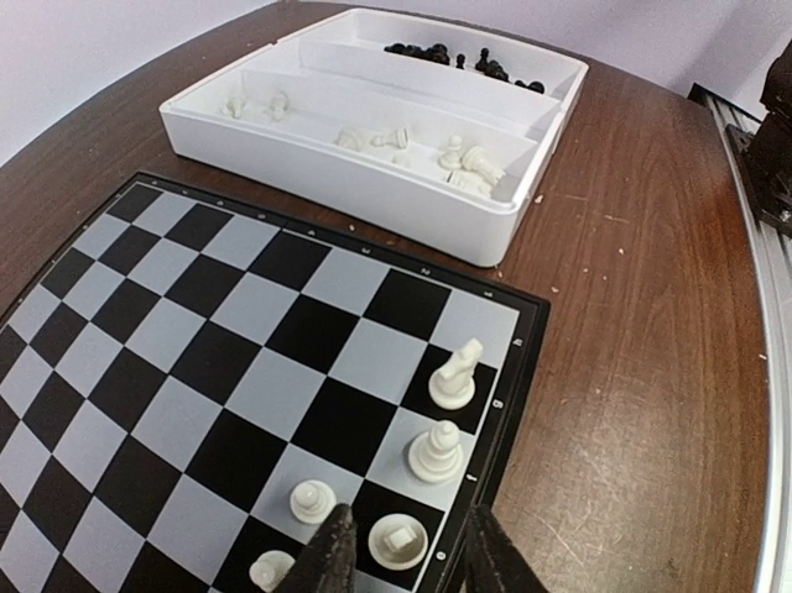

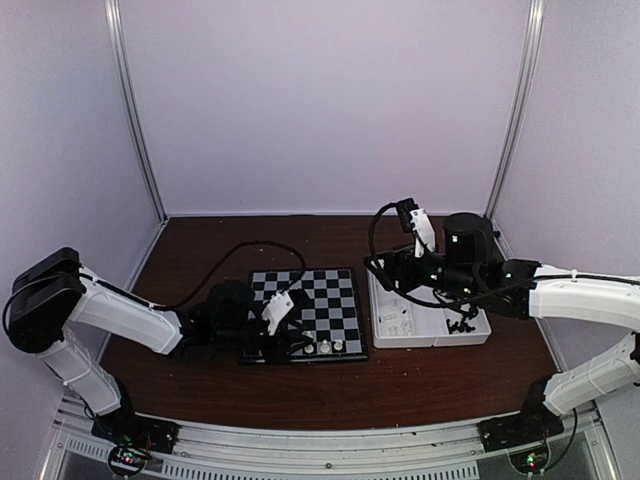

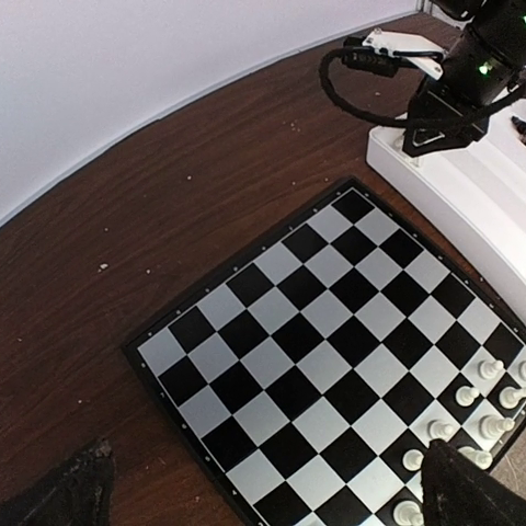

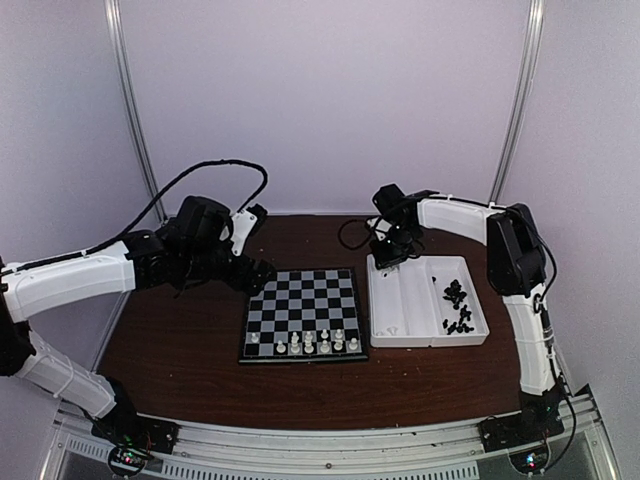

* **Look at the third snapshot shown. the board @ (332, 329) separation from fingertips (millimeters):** 206
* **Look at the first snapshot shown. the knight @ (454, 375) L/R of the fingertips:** right
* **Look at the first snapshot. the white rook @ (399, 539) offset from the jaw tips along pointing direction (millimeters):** 19
